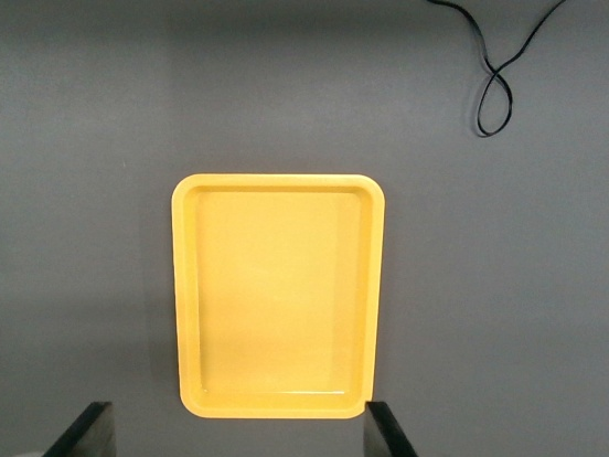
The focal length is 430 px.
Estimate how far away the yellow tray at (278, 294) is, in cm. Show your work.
Actual size ≈ 33.8 cm
Opposite edges: (278, 174), (278, 418)
Apparent size = 418 - 174 = 244 px
Distance from the camera = focal length × actual size / apparent size = 430 × 33.8 / 244 = 59.6 cm
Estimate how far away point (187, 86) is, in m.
0.53
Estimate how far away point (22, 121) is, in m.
0.54
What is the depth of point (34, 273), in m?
0.59
